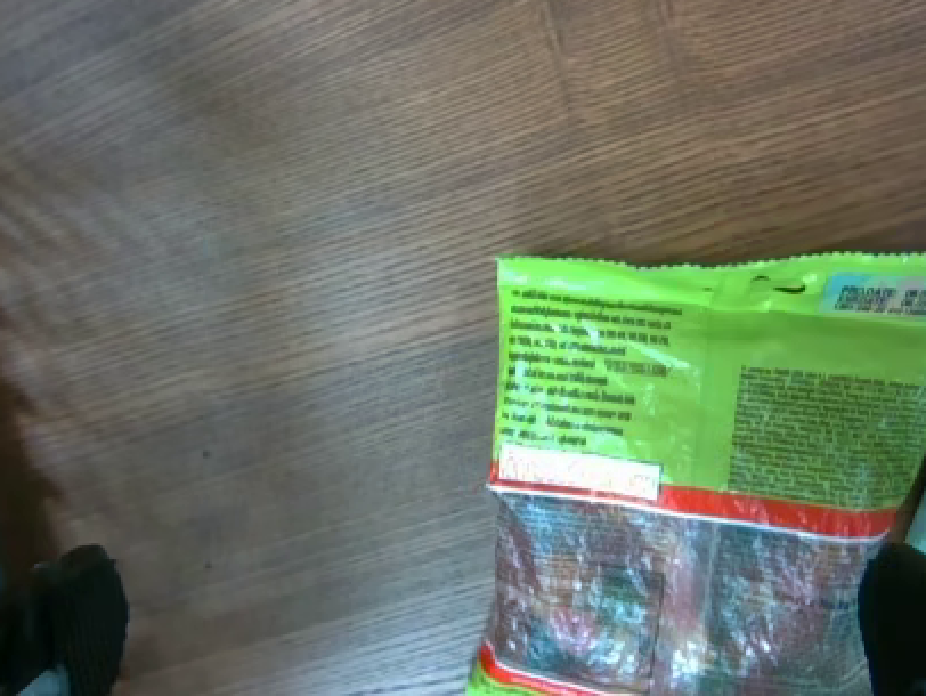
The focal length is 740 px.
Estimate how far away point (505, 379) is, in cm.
23.4
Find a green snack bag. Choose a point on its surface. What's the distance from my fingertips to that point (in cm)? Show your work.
Where the fingertips would meet: pixel (490, 586), depth ≈ 9.5 cm
Green snack bag: pixel (726, 391), depth ≈ 22.0 cm
Ahead = object depth - fingertip depth = 22.0 - 9.5 = 12.5 cm
Right of the fingertips ≈ 6.9 cm
Down from the fingertips ≈ -1.4 cm
Straight-line distance = sqrt(ahead^2 + right^2 + down^2) = sqrt(12.5^2 + 6.9^2 + (-1.4)^2) = 14.3 cm
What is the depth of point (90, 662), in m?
0.088
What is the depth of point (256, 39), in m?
0.256
